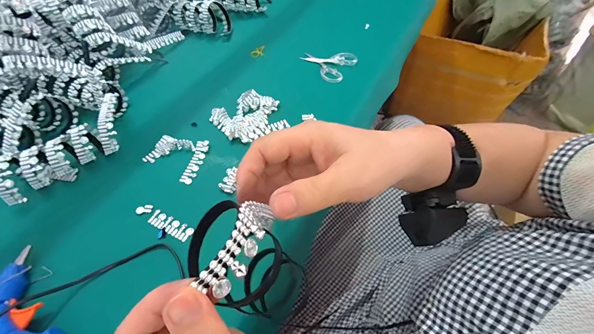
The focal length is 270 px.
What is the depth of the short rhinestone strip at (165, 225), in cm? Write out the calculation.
Edges: (136, 208), (190, 237)
Real span across the view ≈ 8.2 cm
Span in the image = √((190 - 136)² + (237 - 208)²) = 61 px
Depth = focal length × real span / span in the image = 270 × 8.2 / 61 = 36.3 cm
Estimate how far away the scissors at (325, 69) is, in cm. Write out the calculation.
Edges: (300, 59), (356, 57)
Real span across the view ≈ 11.7 cm
Span in the image = √((356 - 300)² + (59 - 57)²) = 56 px
Depth = focal length × real span / span in the image = 270 × 11.7 / 56 = 56.4 cm
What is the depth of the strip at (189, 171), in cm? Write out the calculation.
Edges: (158, 140), (201, 165)
Real span across the view ≈ 7.8 cm
Span in the image = √((201 - 158)² + (165 - 140)²) = 50 px
Depth = focal length × real span / span in the image = 270 × 7.8 / 50 = 42.1 cm
